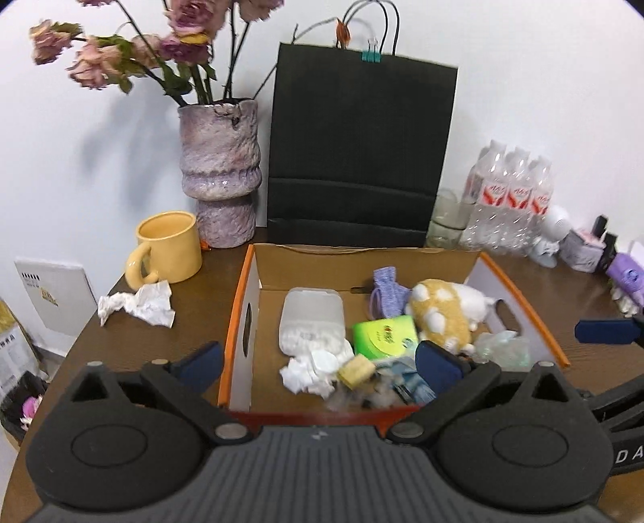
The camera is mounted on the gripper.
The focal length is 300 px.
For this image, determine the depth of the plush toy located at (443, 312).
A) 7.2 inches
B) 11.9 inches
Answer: B)
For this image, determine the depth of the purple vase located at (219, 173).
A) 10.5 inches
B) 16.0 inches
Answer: B)
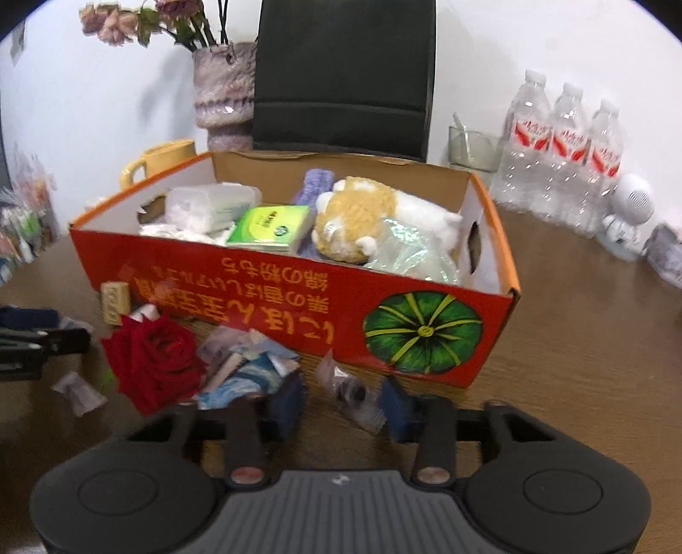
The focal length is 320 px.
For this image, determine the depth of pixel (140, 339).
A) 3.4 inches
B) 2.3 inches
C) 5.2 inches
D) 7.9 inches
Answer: C)
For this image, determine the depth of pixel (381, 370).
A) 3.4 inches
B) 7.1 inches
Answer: B)
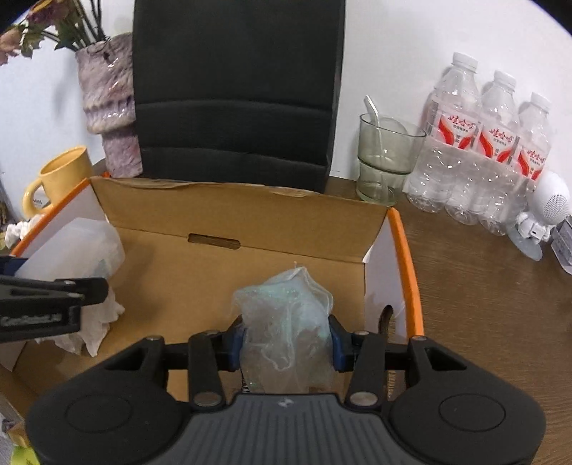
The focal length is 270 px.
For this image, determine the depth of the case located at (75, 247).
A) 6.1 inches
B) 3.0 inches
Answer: A)
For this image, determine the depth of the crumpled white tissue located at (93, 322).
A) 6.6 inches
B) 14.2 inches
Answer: A)
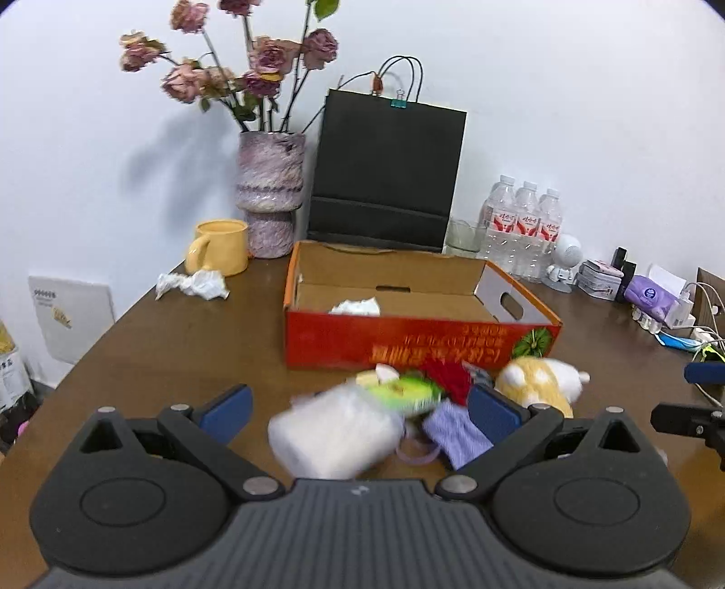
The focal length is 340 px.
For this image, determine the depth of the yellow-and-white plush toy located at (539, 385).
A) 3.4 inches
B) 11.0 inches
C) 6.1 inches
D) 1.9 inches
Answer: B)
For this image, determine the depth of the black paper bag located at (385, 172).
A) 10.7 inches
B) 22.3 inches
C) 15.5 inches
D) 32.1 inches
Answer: B)
